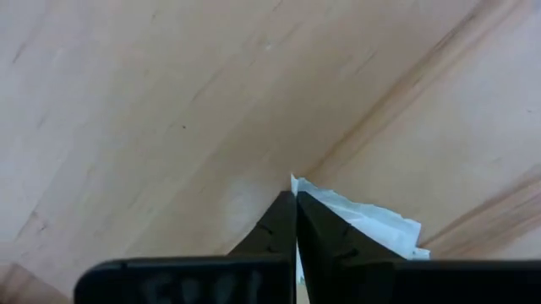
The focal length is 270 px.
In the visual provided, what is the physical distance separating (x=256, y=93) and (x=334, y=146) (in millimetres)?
33

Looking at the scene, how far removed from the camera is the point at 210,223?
115 millimetres

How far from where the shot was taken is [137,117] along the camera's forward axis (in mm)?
103

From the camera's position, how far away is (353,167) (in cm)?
10.0

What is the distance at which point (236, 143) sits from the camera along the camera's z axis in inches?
4.00

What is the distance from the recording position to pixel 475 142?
0.092m

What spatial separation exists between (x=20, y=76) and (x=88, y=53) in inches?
1.22

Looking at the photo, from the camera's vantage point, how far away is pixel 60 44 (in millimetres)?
97

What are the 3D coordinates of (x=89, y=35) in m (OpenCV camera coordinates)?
(-0.064, -0.042, 0.095)

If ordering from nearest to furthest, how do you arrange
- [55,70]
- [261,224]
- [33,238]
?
[261,224] < [55,70] < [33,238]

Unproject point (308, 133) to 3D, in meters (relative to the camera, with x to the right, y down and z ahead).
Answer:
(0.013, -0.008, 0.097)

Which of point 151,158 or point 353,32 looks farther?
point 151,158

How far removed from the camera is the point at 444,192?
9.9 cm

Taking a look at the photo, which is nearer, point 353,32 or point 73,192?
point 353,32

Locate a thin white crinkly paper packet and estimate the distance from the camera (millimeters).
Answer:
(371, 221), 105 millimeters

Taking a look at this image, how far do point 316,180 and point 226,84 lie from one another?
4.8cm

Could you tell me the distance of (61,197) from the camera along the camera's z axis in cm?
11.9

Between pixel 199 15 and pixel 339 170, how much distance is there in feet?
0.234
